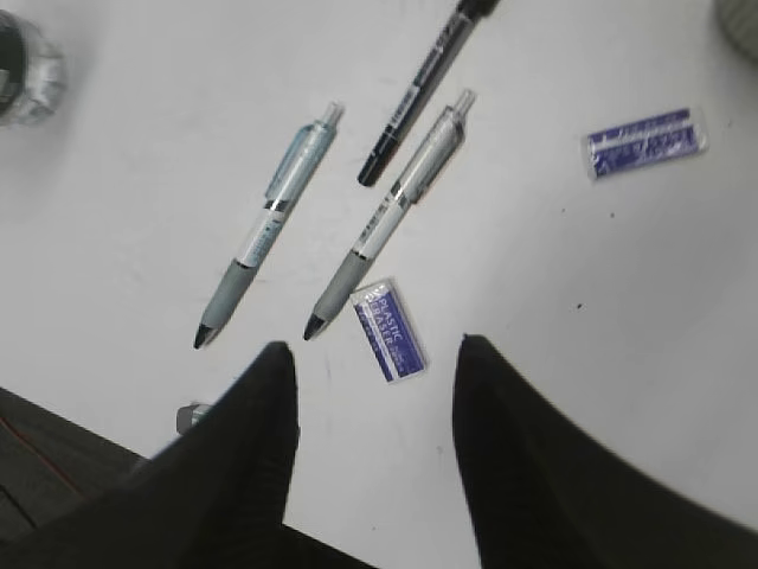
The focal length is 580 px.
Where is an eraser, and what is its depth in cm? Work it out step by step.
Location: (377, 305)
Edges: (369, 286), (407, 376)
Span in the image = √((407 − 369)² + (376 − 286)²) = 98 px
Actual span ≈ 4.6 cm
Distance from the camera = focal length × actual span ÷ span in the image = 580 × 4.6 ÷ 98 = 27.2 cm
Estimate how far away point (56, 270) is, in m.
0.311
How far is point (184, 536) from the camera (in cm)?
5.9
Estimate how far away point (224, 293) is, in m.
0.292
